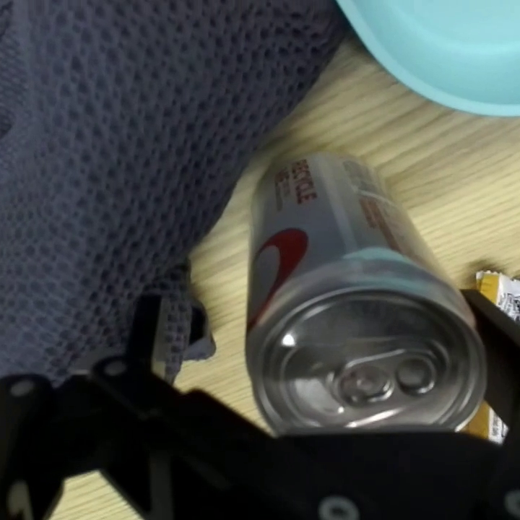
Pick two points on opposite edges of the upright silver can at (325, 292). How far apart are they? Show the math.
Physical size ≈ 5.2 cm
Edge pixels: (247, 294), (459, 290)
Size in pixels = √((459 − 247)² + (294 − 290)²) = 212 px
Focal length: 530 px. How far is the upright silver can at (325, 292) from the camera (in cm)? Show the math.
Depth = focal length × physical size ÷ size in pixels = 530 × 5.2 ÷ 212 = 13.0 cm
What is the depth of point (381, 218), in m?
0.146
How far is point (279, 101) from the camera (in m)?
0.172
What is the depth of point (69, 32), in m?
0.146
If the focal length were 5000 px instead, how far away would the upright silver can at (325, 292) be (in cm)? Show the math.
Depth = focal length × physical size ÷ size in pixels = 5000 × 5.2 ÷ 212 = 122.6 cm
